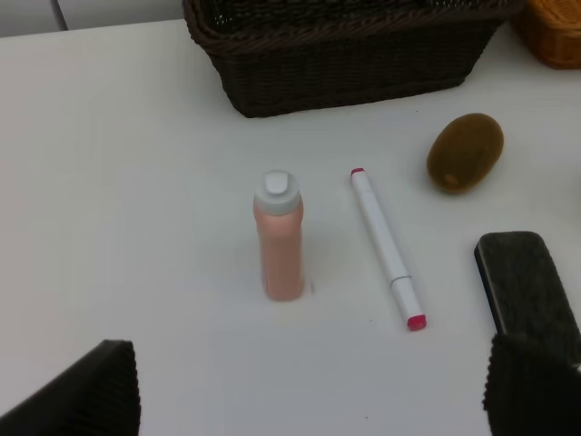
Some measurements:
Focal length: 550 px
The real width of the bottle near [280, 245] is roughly 30 millimeters.
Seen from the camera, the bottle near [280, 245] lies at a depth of 373 millimeters.
